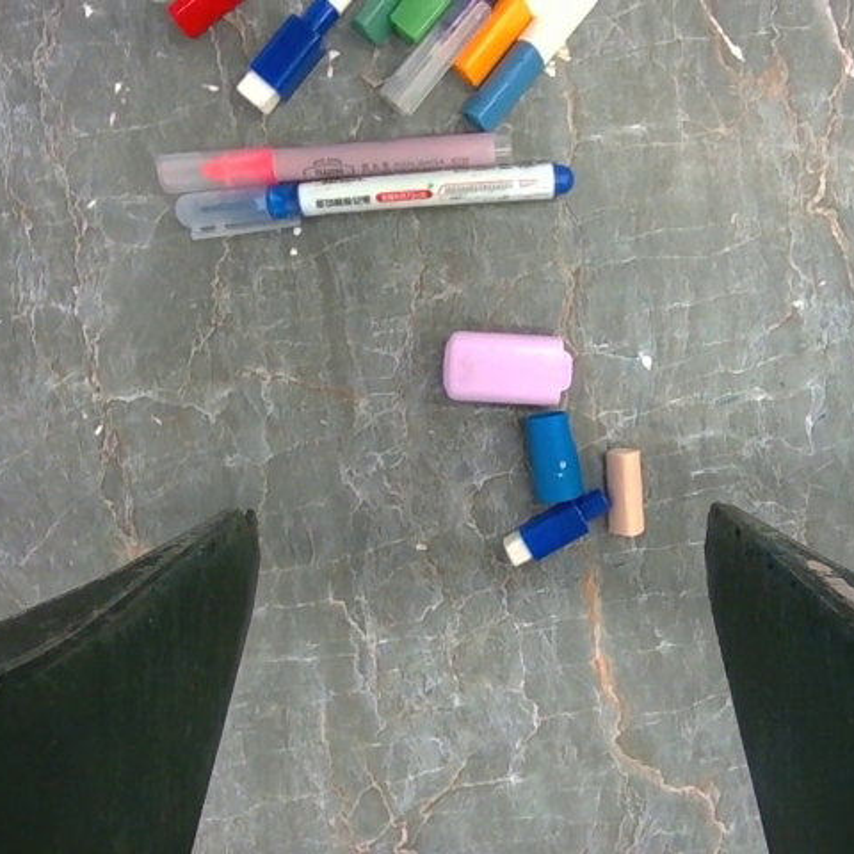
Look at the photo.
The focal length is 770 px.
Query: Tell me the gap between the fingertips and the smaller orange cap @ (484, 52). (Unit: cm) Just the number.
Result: 17.7
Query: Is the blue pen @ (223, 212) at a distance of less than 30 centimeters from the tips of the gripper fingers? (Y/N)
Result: Y
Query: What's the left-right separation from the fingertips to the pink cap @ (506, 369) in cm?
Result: right: 0.8
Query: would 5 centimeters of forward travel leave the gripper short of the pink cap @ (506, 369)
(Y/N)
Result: Y
